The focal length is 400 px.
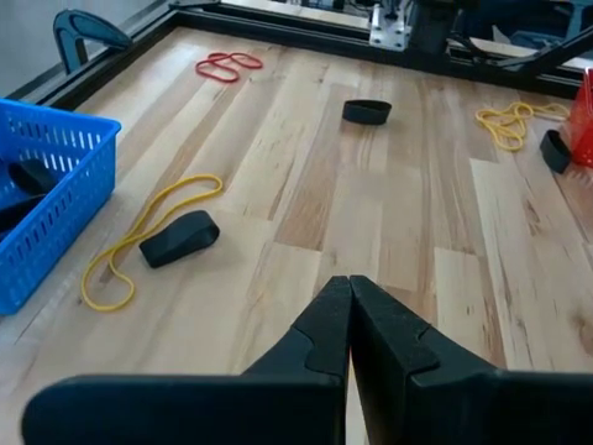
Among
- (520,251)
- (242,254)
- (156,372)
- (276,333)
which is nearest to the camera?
(156,372)

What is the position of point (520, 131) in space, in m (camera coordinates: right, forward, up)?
(0.267, 0.463, 0.108)

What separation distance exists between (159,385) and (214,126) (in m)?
0.40

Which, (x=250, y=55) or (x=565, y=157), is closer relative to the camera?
(x=565, y=157)

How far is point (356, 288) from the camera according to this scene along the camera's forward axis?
94 millimetres

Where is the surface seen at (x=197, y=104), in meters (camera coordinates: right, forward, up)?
(-0.108, 0.442, 0.129)

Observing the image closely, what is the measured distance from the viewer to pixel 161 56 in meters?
0.52

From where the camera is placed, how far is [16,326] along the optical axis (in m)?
0.24

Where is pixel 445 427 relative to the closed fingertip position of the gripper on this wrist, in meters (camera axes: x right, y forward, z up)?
(0.002, -0.063, -0.004)

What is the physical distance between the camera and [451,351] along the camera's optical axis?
63 mm

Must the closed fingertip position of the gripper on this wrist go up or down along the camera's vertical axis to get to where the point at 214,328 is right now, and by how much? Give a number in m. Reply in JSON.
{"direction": "down", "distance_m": 0.046}

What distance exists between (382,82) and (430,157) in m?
0.17

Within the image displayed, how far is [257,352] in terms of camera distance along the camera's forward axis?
24.3 centimetres

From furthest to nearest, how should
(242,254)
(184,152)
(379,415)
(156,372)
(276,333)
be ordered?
(184,152) > (242,254) > (276,333) > (156,372) > (379,415)

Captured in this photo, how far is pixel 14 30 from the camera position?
255.7cm

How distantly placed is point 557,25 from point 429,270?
149.0 centimetres

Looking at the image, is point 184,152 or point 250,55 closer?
point 184,152

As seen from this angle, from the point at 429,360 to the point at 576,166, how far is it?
18.40 inches

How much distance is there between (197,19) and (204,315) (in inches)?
19.28

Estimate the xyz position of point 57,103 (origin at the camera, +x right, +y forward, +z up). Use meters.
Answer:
(-0.229, 0.392, 0.114)

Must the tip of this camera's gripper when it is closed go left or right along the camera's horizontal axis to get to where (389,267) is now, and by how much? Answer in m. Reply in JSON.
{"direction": "right", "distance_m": 0.055}

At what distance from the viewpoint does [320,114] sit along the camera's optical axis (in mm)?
451

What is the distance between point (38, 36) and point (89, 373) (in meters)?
3.00

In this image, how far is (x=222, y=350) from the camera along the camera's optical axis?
0.24 m

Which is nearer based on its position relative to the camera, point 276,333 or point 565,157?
point 276,333

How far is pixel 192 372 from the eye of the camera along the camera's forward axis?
23.2 centimetres

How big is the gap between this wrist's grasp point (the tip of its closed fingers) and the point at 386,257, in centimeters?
20.4
